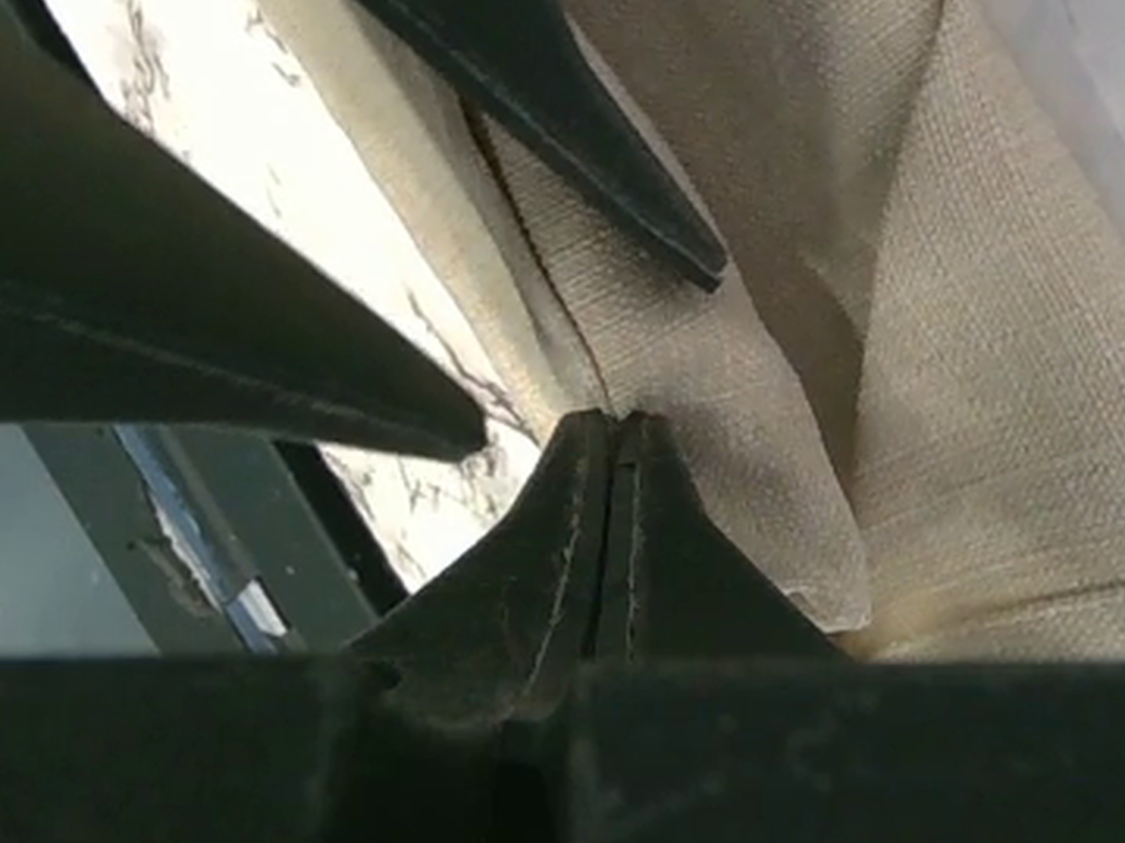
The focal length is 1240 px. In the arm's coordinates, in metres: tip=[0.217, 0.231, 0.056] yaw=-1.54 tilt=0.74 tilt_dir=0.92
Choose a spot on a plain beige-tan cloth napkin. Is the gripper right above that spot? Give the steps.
Plain beige-tan cloth napkin: pixel (932, 399)
Spot straight below the gripper: (804, 312)
Error right in the picture ~ 0.029 m
Error up in the picture ~ 0.004 m
Picture right, in the arm's axes = (cos(yaw), sin(yaw)) = (cos(-1.54), sin(-1.54)) = (0.031, -1.000)
Picture up, in the arm's axes = (-sin(yaw), cos(yaw)) = (1.000, 0.031)
Move = error right * picture right + error up * picture up = 0.029 * (0.031, -1.000) + 0.004 * (1.000, 0.031) = (0.005, -0.029) m
New position = tip + move = (0.217, 0.231) + (0.005, -0.029) = (0.222, 0.202) m
Length of the move = sqrt(0.005**2 + (-0.029)**2) = 0.029 m
Lined up (within 0.02 m)? 0.029 >= 0.02, so no
